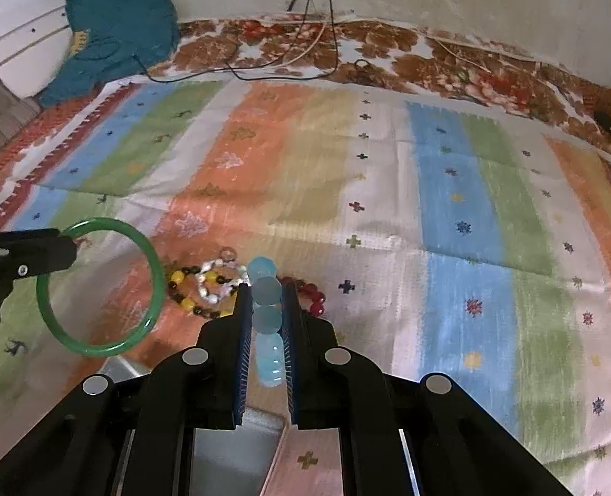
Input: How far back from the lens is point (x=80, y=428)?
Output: 45 millimeters
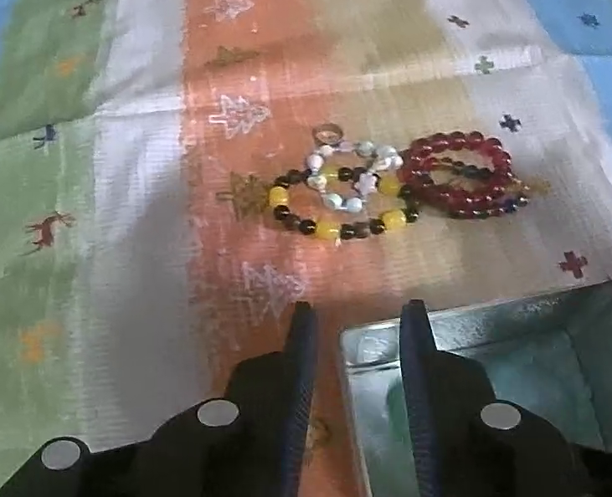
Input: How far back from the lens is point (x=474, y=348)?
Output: 264 millimeters
